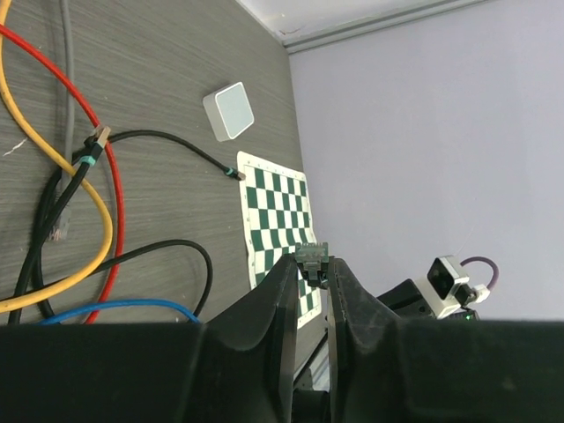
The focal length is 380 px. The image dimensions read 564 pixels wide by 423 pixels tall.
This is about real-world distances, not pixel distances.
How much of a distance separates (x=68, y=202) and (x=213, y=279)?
0.748ft

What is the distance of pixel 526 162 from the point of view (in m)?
0.77

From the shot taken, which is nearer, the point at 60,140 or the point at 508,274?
the point at 60,140

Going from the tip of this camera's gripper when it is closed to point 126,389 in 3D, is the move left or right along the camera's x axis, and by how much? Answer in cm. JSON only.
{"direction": "left", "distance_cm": 2.3}

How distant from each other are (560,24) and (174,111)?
0.80 metres

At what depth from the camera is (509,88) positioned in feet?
2.56

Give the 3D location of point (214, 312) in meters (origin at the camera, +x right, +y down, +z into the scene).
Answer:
(-0.090, 0.136, 0.524)

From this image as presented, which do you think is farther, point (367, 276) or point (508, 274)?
point (367, 276)

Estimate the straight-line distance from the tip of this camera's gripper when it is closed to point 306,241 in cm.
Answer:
73.0

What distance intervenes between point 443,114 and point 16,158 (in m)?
0.80

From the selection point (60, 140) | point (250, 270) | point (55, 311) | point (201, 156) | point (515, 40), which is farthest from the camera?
point (515, 40)

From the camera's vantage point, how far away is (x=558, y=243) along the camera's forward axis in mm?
753

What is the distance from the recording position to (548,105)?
0.75 metres

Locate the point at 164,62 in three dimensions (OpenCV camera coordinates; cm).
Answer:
(-14.8, -19.0, 49.9)

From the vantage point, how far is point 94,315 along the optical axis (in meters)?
0.35

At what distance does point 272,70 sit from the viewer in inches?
32.94

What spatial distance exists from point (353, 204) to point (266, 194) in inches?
11.17

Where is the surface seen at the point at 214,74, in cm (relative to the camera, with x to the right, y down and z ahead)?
(-10.4, -21.5, 60.9)

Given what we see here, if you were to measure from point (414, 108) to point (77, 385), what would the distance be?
92.2 centimetres

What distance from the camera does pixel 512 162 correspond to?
30.86 inches

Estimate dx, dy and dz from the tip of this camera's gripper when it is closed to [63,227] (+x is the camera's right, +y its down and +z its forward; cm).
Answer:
(-19.2, -0.5, 18.4)

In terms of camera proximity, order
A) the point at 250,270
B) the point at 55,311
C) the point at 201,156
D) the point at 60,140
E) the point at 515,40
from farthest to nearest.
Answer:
1. the point at 515,40
2. the point at 250,270
3. the point at 201,156
4. the point at 60,140
5. the point at 55,311

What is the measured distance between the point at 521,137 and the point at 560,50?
19.1 centimetres

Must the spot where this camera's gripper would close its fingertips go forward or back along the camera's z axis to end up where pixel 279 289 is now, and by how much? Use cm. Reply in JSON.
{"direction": "back", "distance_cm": 4.6}

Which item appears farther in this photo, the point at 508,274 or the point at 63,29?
the point at 508,274

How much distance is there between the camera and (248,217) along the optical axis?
64.8 centimetres

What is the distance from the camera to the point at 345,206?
3.041ft
